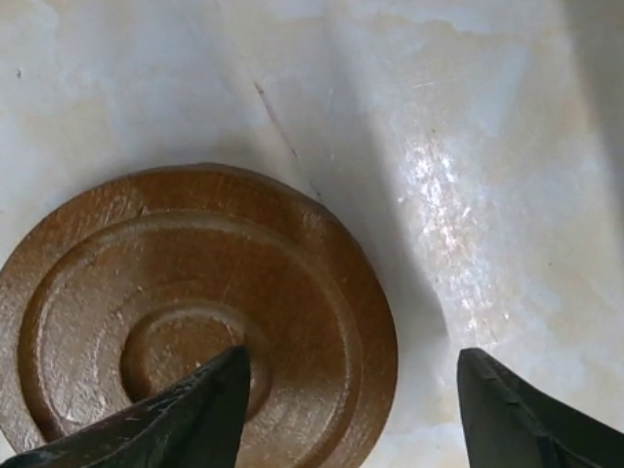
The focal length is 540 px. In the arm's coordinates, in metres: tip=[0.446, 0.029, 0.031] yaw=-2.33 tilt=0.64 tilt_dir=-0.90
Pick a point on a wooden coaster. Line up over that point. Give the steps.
Wooden coaster: at (164, 267)
Spot straight below the gripper: (353, 355)
Offset right in the image ≈ -0.048 m
Offset up in the image ≈ 0.026 m
Image right, in the arm's axes = (cos(yaw), sin(yaw)) = (cos(-2.33), sin(-2.33)) = (-0.688, -0.725)
Image up, in the arm's axes = (-sin(yaw), cos(yaw)) = (0.725, -0.688)
Move = offset right · image right + offset up · image up = -0.048 · (-0.688, -0.725) + 0.026 · (0.725, -0.688) = (0.052, 0.017) m
New position = tip + move = (0.446, 0.029) + (0.052, 0.017) = (0.498, 0.046) m
Distance to move = √(0.052² + 0.017²) = 0.055 m
Lined up before moving (within 0.02 m)? 0.055 ≥ 0.02, so no
